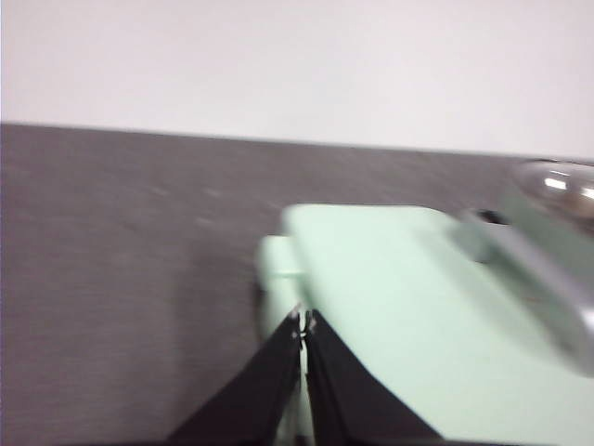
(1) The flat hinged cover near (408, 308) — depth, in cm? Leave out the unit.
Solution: 27.2
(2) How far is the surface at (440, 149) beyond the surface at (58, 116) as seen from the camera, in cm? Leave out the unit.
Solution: 21.5
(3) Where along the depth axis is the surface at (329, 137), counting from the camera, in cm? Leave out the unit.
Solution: 76.2
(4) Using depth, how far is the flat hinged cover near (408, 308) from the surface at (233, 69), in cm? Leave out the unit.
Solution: 51.2
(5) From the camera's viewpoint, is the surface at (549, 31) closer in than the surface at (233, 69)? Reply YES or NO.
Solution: NO
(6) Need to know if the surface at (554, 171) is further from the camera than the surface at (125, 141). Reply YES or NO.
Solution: NO
